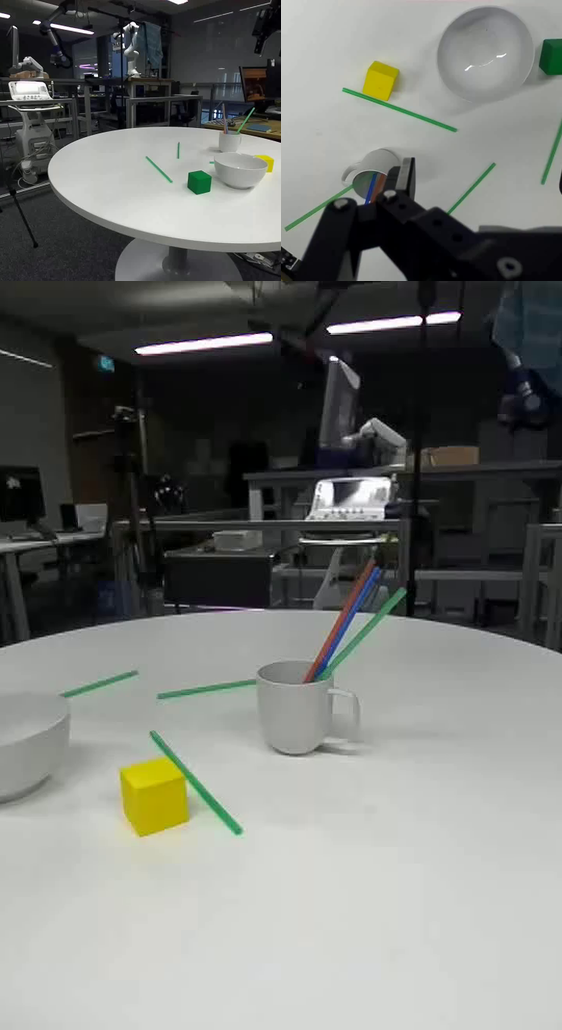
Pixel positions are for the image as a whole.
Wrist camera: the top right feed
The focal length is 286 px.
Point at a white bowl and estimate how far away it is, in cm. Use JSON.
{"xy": [487, 54], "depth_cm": 49.8}
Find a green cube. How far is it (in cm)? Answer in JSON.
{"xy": [560, 57], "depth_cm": 46.1}
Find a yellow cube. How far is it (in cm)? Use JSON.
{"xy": [379, 83], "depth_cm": 49.3}
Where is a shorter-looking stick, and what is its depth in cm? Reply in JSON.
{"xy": [470, 188], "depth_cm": 68.0}
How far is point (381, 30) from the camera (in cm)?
49.4
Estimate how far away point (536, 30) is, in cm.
48.6
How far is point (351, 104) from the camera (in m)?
0.570
